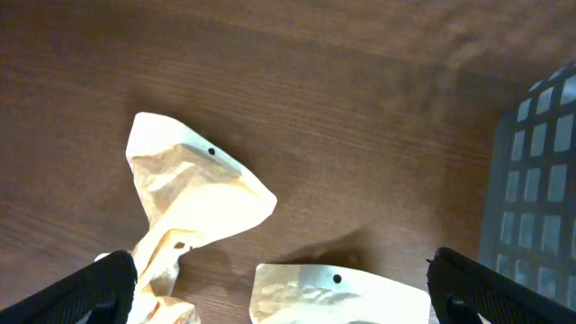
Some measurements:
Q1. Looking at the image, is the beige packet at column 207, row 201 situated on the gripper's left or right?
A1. left

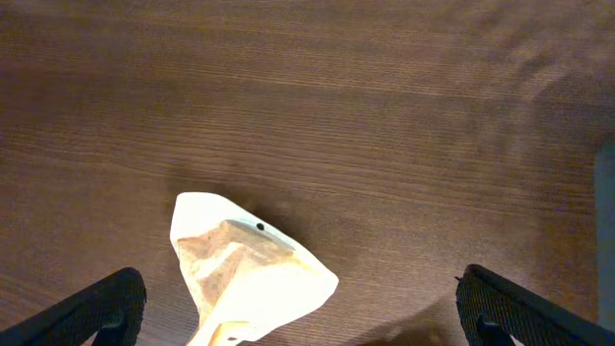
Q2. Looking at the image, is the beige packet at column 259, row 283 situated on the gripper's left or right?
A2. left

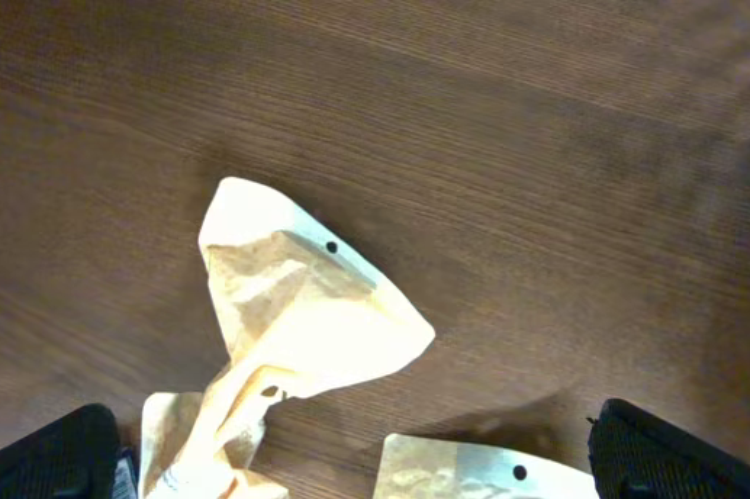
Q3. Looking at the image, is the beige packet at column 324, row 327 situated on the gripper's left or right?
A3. left

